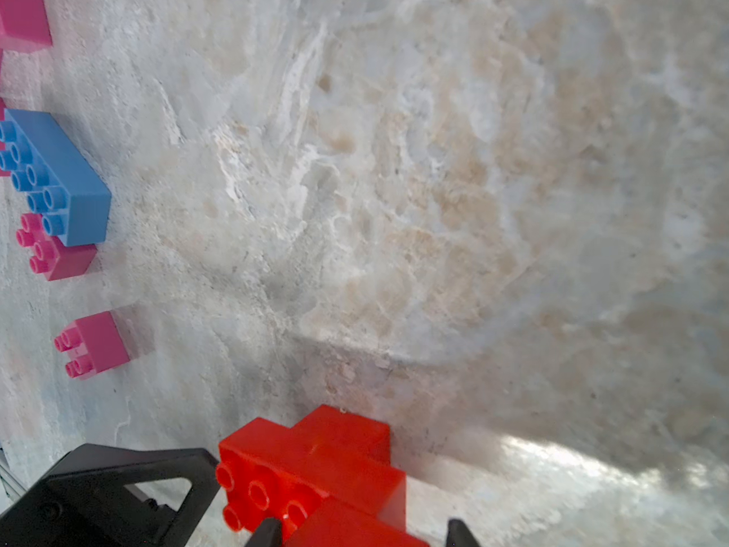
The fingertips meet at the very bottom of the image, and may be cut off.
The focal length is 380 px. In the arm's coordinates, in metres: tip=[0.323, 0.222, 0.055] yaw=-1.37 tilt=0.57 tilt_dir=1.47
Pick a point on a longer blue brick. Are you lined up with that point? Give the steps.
Longer blue brick: pixel (53, 171)
Where the gripper would land: (372, 540)
Gap right in the picture ≈ -0.192 m
Gap up in the picture ≈ 0.087 m
Picture right, in the arm's axes = (cos(yaw), sin(yaw)) = (cos(-1.37), sin(-1.37)) = (0.199, -0.980)
Picture up, in the arm's axes = (-sin(yaw), cos(yaw)) = (0.980, 0.199)
Move = gap right · picture right + gap up · picture up = -0.192 · (0.199, -0.980) + 0.087 · (0.980, 0.199) = (0.047, 0.205) m
Target = tip + move = (0.323, 0.222) + (0.047, 0.205) = (0.370, 0.427) m
Length of the move = √(0.047² + 0.205²) = 0.210 m
Lined up (within 0.02 m)? 0.210 ≥ 0.02, so no
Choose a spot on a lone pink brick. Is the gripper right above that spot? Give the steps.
Lone pink brick: pixel (94, 342)
Where the gripper would land: (372, 540)
Gap right in the picture ≈ -0.207 m
Gap up in the picture ≈ 0.000 m
Picture right, in the arm's axes = (cos(yaw), sin(yaw)) = (cos(-1.37), sin(-1.37)) = (0.199, -0.980)
Picture up, in the arm's axes = (-sin(yaw), cos(yaw)) = (0.980, 0.199)
Move = gap right · picture right + gap up · picture up = -0.207 · (0.199, -0.980) + 0.000 · (0.980, 0.199) = (-0.041, 0.203) m
Target = tip + move = (0.323, 0.222) + (-0.041, 0.203) = (0.282, 0.425) m
Length of the move = √((-0.041)² + 0.203²) = 0.207 m
Lined up (within 0.02 m)? 0.207 ≥ 0.02, so no
